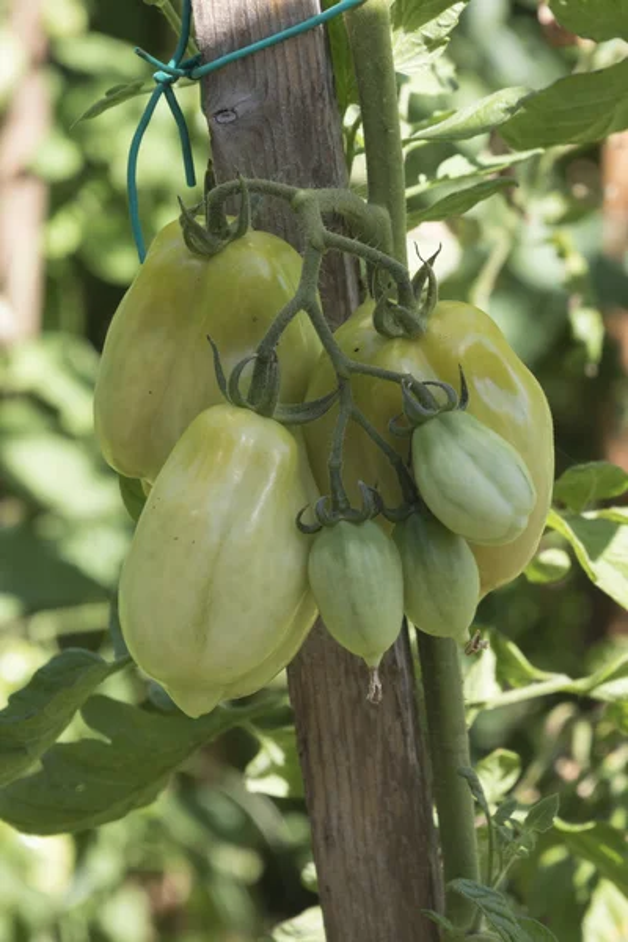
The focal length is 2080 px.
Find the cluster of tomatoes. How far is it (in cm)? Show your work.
Pixel: (269, 471)
Edges: (99, 429), (542, 528)
Span in the image = √((542 - 99)² + (528 - 429)²) = 454 px
Real span ≈ 12.5 cm
Depth = focal length × real span / span in the image = 2080 × 12.5 / 454 = 57.3 cm
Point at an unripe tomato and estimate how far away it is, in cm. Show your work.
Pixel: (220, 562)
Edges: (195, 713), (245, 412)
Span in the image = √((245 - 195)² + (713 - 412)²) = 305 px
Real span ≈ 8.3 cm
Depth = focal length × real span / span in the image = 2080 × 8.3 / 305 = 56.6 cm
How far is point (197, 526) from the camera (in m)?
0.57
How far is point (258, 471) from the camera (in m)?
0.57
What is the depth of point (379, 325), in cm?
60.0
